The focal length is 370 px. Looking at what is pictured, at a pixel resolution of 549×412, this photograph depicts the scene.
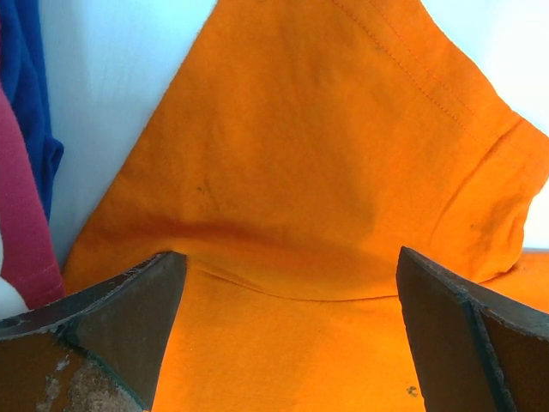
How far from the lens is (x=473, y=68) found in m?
0.144

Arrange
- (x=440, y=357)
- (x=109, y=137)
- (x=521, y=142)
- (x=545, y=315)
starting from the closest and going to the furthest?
(x=545, y=315) < (x=440, y=357) < (x=109, y=137) < (x=521, y=142)

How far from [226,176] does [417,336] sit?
8.8 cm

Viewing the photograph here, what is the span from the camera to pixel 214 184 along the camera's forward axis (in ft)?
0.466

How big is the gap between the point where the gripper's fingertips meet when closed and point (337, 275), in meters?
0.029

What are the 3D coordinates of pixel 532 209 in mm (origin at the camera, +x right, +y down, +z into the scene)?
(126, 2, 173)

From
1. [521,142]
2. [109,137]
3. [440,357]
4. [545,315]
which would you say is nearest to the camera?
[545,315]

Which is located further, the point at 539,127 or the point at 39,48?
the point at 539,127

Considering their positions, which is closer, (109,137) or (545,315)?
(545,315)

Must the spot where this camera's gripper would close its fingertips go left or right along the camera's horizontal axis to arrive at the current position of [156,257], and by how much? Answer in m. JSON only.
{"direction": "left", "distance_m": 0.045}

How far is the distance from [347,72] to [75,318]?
0.116m

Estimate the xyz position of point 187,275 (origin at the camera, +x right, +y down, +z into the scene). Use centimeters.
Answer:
(-3.6, 2.8, 15.4)

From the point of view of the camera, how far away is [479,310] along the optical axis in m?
0.083

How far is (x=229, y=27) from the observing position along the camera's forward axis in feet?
0.418

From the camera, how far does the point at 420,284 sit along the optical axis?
11.7 cm

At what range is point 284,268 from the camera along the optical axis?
158 mm

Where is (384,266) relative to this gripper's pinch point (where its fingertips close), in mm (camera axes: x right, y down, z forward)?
(44, 9, 17)

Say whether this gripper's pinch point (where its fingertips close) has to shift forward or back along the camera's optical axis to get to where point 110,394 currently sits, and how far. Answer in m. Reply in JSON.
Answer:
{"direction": "back", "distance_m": 0.060}

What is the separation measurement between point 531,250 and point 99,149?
0.664ft

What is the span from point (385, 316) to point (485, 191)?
75 millimetres

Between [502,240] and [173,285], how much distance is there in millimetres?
152

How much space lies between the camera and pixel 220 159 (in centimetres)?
14.0

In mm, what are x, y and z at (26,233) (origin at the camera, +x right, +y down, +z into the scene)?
(-73, 8, 112)

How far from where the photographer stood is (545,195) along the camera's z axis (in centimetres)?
17.2

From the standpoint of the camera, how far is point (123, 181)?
13.7cm

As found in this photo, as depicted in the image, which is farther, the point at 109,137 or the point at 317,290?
the point at 317,290

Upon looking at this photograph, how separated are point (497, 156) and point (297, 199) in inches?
3.60
